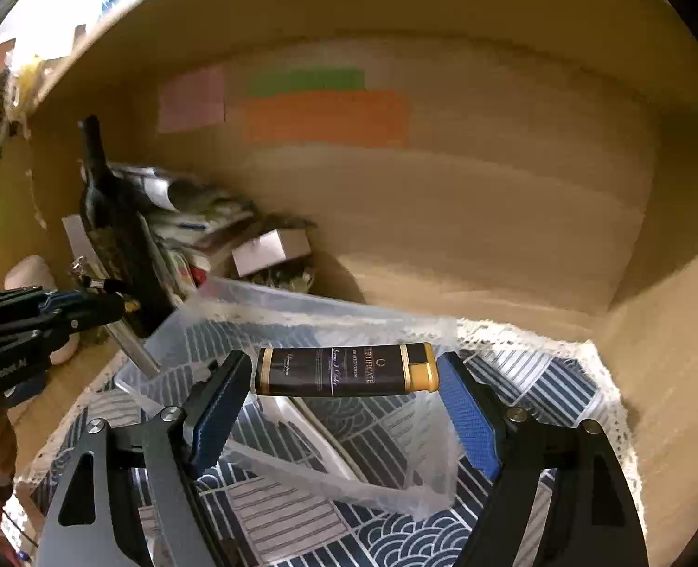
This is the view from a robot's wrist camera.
How far away does the dark gold-capped lighter near x=345, y=370 sit from the point where this was shot (inches)?
4.5
Roughly how far is the dark gold-capped lighter near x=345, y=370 from the point at x=322, y=238 in the actual scene (inches)?
10.5
Depth reading at the point at x=331, y=279 (inches)?
15.2
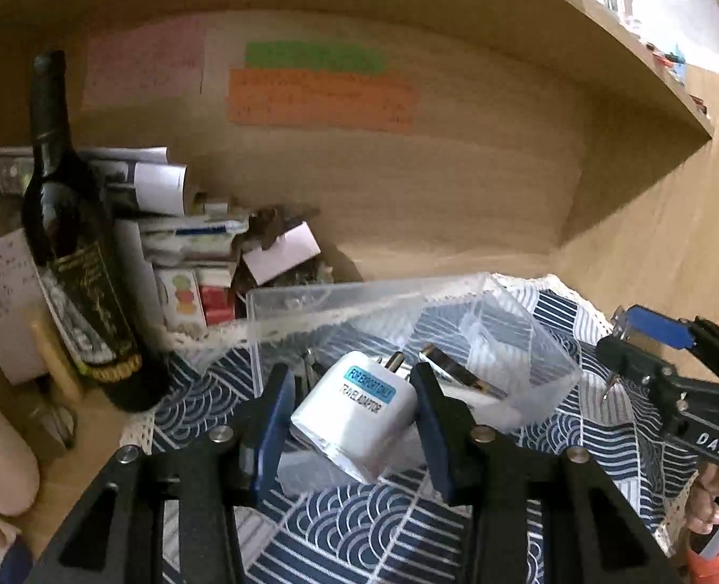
How far away does the patterned blue-and-white cloth near x=353, y=541 sit from the point where this was shot (inches)?
6.8
Roughly how far is the patterned blue-and-white cloth near x=353, y=541 from the point at x=76, y=253 in the actual scene (inches)?
10.0
Depth reading at the point at x=630, y=287 (inches)?
13.9
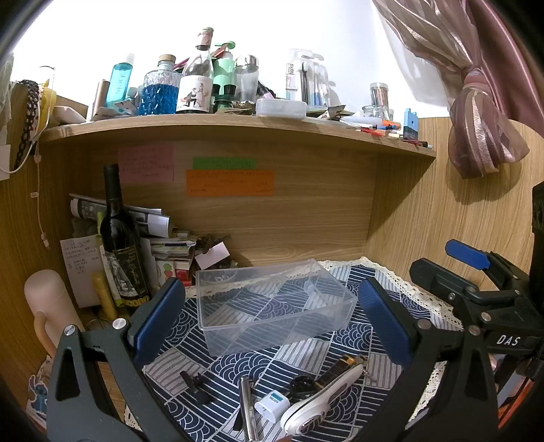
How far away does the point at x=334, y=209 sit from the point where this was shot (inches)?
21.9
Roughly how far is the point at x=256, y=133 from the point at x=304, y=123 in the actual scene (inches)?
3.2
Depth reading at the point at x=198, y=91 (inches)?
9.3
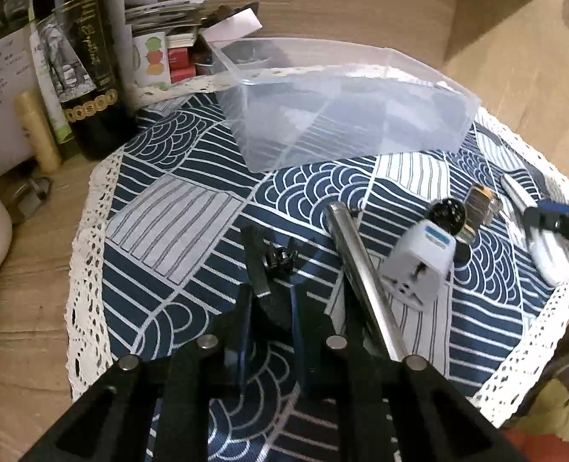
How far away does the blue patterned cloth near x=188, y=224 sit from the point where this was shot (inches)?
6.0
Roughly how far is the white travel adapter near x=418, y=266 from the dark wine bottle near x=78, y=58 in the actual scene (inches)?
10.8
Depth reading at the point at x=358, y=247 (inches)?
5.4
